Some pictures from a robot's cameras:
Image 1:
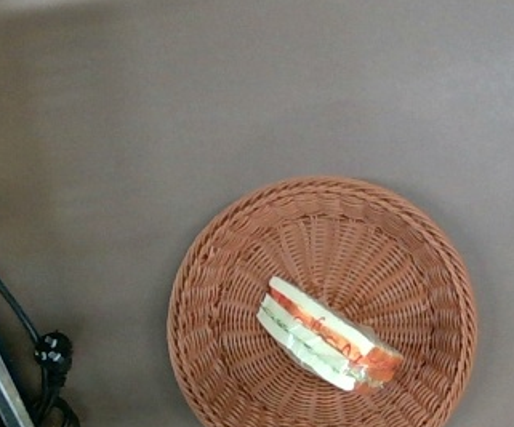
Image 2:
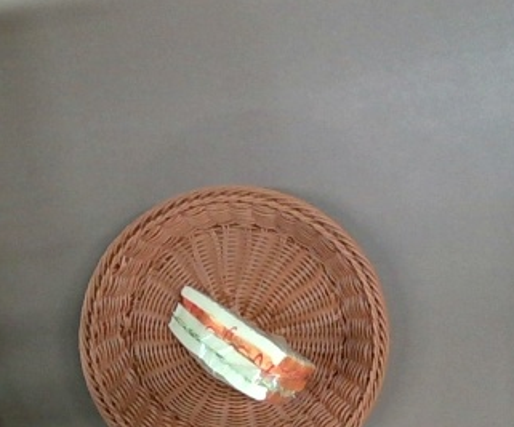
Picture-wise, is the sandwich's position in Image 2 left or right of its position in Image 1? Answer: Left.
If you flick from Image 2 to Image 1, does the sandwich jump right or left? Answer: Right.
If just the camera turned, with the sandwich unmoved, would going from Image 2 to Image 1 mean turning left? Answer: Yes.
